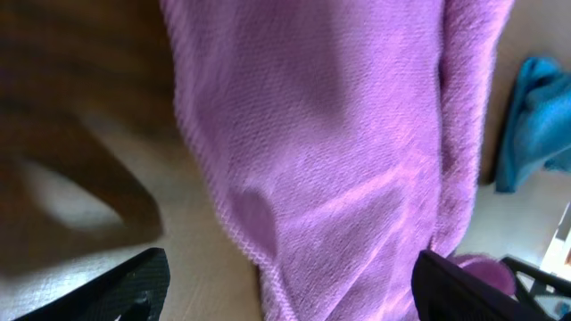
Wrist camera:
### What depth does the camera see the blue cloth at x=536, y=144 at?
24.8 cm

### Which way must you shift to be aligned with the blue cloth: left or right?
right

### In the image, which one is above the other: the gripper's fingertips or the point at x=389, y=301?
the gripper's fingertips

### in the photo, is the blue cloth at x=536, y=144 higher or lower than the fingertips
higher

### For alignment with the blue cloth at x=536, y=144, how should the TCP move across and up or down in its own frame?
right 21.5 cm and down 2.4 cm

